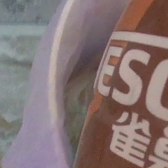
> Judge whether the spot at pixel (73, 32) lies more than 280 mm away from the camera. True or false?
False.
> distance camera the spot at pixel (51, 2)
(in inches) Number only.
18.9
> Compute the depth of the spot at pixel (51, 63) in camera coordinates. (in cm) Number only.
14.7
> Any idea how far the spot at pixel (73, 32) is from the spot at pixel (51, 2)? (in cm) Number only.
32.9
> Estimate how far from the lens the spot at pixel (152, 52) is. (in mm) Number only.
67
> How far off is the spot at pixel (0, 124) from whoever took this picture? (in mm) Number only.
434
